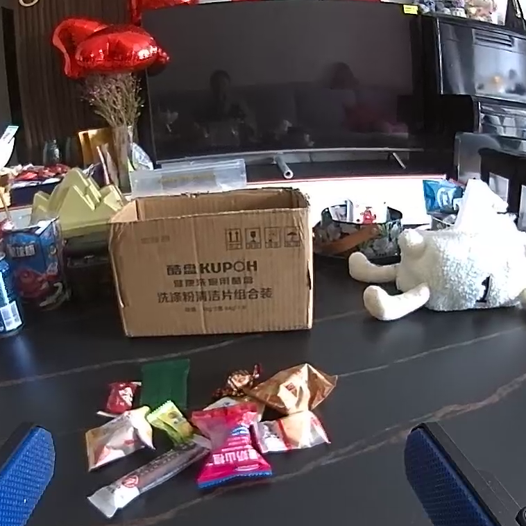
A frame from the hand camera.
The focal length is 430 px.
Does a leftward nudge carry the white plush toy away from the centre or toward the centre of the image? toward the centre
Going by the picture, should the white plush toy be shifted right or left to make it more off-centre? right
